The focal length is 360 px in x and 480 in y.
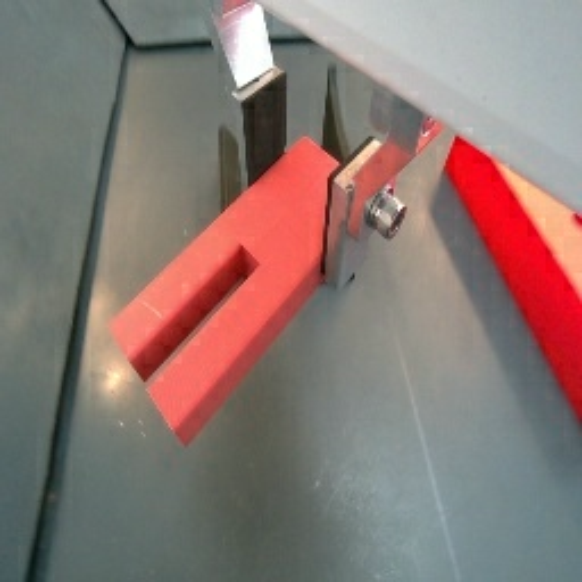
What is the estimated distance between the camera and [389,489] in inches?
9.06

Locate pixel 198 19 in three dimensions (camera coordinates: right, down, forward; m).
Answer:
(-0.107, -0.256, 0.442)

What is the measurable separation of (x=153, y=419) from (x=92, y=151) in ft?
0.71

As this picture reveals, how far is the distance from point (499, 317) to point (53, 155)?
1.289 ft

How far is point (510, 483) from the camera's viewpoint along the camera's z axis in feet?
0.76

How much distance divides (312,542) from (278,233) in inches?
5.99

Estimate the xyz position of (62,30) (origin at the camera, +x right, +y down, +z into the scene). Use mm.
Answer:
(-235, -207, 372)

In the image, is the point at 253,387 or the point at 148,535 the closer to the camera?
the point at 148,535

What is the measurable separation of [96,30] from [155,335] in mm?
410

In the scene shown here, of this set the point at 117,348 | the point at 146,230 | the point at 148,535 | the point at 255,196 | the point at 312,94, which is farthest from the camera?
the point at 312,94

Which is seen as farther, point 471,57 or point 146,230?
point 146,230

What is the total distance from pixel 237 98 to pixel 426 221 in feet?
0.80

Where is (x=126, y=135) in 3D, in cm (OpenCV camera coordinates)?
(-16.9, -12.5, 37.7)

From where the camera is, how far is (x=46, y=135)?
31.1cm

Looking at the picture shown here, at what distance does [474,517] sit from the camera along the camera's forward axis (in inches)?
8.80

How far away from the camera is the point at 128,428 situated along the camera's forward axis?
0.804ft

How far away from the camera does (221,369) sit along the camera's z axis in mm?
124

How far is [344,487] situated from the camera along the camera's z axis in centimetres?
23.0

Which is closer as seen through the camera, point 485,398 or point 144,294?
point 144,294

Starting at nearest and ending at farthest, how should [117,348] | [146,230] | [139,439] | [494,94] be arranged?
[494,94] < [139,439] < [117,348] < [146,230]

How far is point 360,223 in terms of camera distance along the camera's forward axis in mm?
125

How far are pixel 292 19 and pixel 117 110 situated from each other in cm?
37.9

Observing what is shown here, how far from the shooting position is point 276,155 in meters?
0.16
